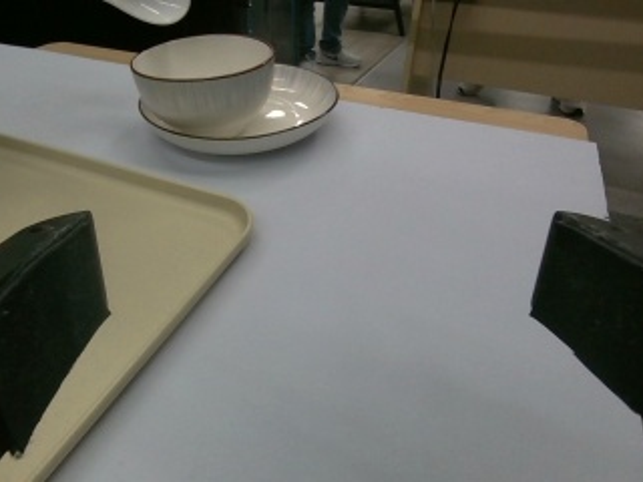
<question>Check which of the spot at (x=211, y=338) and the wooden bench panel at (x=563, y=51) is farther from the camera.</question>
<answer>The wooden bench panel at (x=563, y=51), it's more distant.</answer>
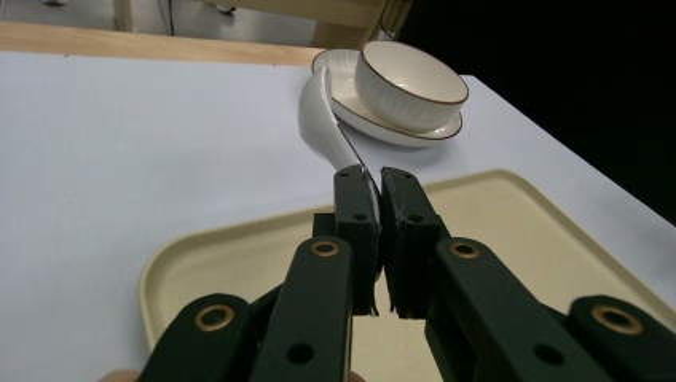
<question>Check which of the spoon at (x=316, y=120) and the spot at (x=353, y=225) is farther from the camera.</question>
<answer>The spoon at (x=316, y=120), it's more distant.</answer>
